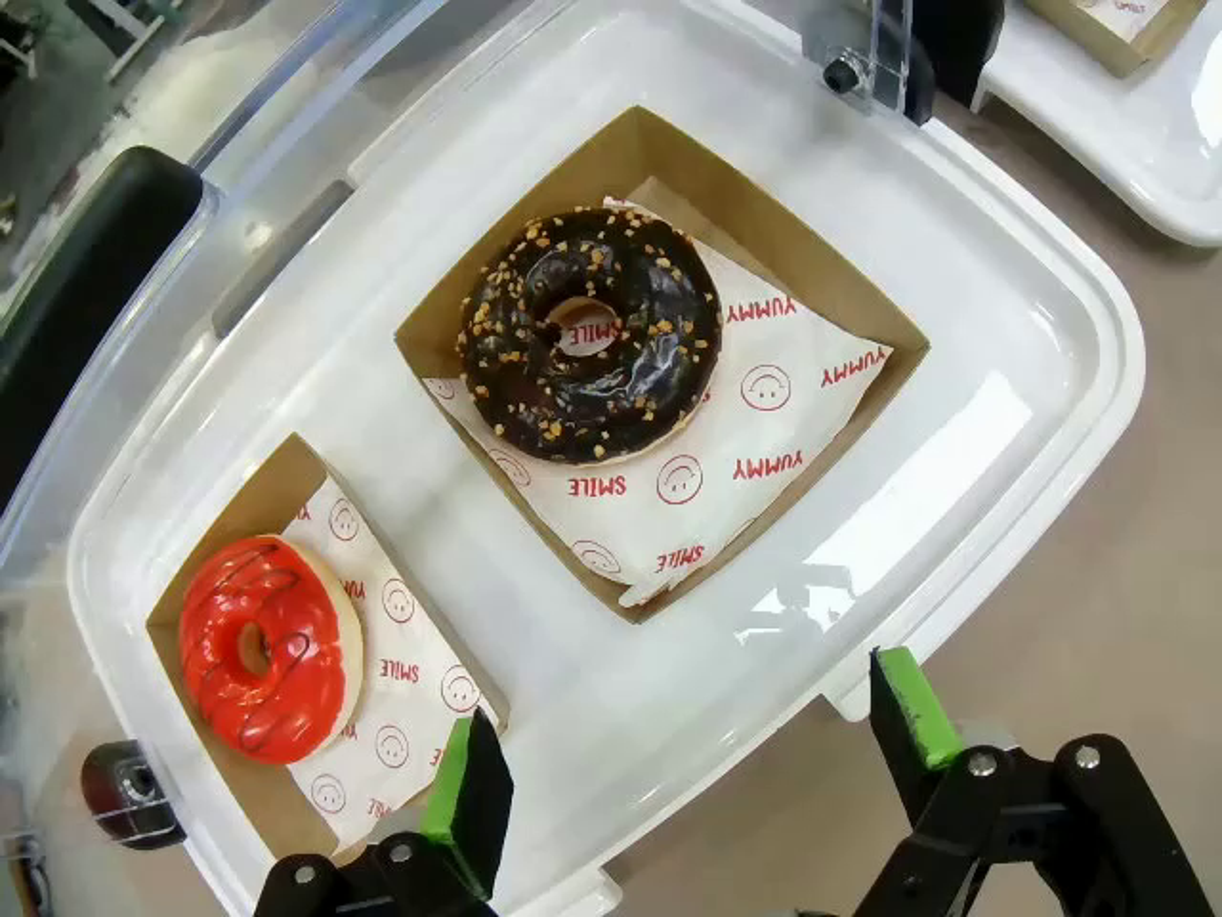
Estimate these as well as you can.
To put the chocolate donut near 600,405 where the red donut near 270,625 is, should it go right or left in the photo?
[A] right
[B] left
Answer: B
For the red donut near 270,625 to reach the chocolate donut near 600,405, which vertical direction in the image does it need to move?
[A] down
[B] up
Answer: B
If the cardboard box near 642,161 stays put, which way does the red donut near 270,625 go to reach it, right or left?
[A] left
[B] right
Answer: B
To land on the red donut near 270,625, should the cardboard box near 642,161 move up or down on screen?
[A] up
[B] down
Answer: B
